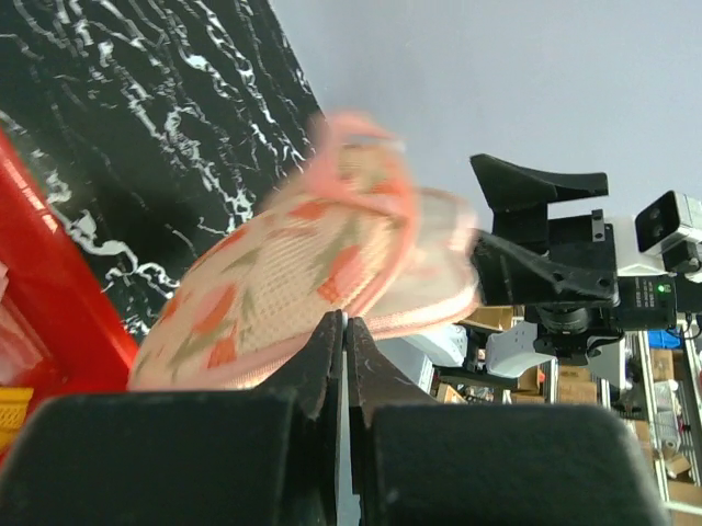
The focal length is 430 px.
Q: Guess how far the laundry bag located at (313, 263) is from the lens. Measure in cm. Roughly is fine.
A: 20
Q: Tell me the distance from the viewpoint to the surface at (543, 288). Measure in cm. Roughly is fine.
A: 33
